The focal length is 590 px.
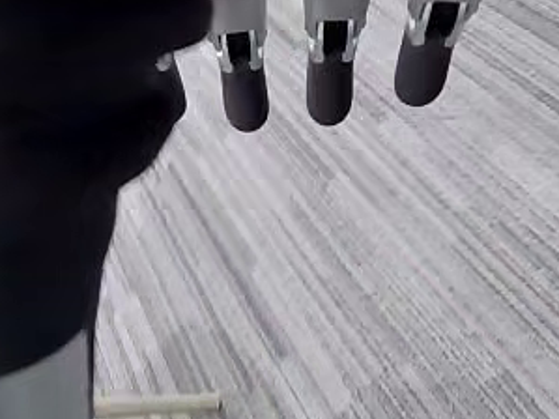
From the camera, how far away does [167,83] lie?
6.7cm

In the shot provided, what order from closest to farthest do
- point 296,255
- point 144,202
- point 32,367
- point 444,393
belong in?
point 32,367
point 444,393
point 296,255
point 144,202

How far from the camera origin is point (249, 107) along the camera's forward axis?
18.4 cm

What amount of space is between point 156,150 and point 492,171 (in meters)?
0.687

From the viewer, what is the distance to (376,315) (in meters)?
0.728

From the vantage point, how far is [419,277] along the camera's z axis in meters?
0.713

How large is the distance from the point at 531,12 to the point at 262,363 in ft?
1.822

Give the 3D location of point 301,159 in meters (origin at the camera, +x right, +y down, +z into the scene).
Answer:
(0.031, -0.072, 0.857)

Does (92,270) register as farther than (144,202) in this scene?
No

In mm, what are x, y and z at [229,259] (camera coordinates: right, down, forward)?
(-77, 75, 886)

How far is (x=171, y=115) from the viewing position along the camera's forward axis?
0.069 meters

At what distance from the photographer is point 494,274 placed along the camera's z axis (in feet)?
2.191

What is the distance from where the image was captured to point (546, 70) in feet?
2.327

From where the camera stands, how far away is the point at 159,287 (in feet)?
3.116

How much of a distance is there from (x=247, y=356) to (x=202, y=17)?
2.560 feet

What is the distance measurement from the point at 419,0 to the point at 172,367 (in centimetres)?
82.4

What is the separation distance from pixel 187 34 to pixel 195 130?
3.111ft

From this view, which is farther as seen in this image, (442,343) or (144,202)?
(144,202)

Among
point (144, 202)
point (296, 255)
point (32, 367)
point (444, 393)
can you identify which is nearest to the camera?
point (32, 367)

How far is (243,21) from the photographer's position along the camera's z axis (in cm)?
15.5

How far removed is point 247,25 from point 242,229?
734mm

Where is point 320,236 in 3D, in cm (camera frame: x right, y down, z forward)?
(5.5, 3.7, 80.5)
